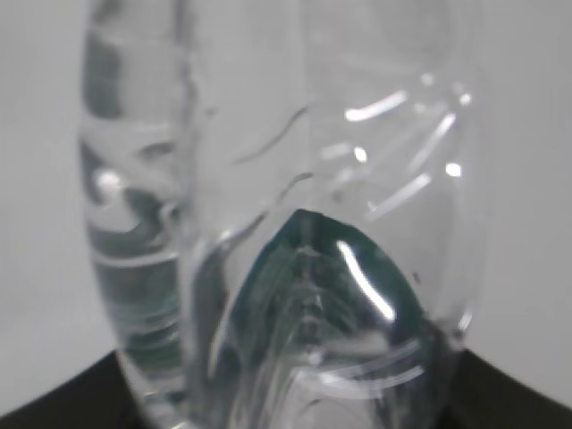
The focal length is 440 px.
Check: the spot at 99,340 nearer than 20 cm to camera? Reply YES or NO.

NO.

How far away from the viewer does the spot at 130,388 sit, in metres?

Approximately 0.069 m.

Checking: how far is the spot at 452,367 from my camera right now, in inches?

Approximately 3.0 in.

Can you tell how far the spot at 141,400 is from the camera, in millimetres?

Approximately 66 mm.

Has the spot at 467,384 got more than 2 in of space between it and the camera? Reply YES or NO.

YES.

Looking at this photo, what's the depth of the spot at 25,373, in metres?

Approximately 0.282 m.

